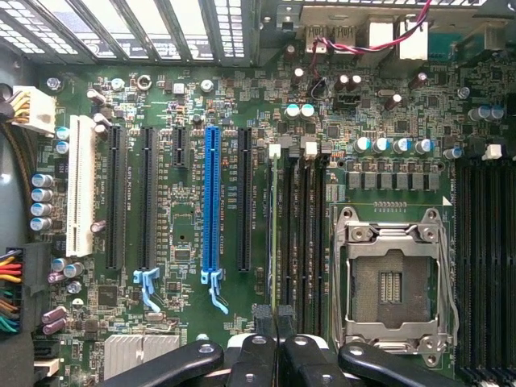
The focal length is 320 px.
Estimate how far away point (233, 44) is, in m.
0.183
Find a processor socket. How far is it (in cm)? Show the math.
Position in the image: (391, 277)
Edges: (332, 284), (447, 288)
Span in the image = sqrt((447 - 332)**2 + (288 - 284)**2) = 115 px
Physical span ~ 7.7 cm
Depth = focal length * physical span / span in the image = 320 * 7.7 / 115 = 21.4 cm
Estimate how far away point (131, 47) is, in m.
0.190
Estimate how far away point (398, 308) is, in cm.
20.6
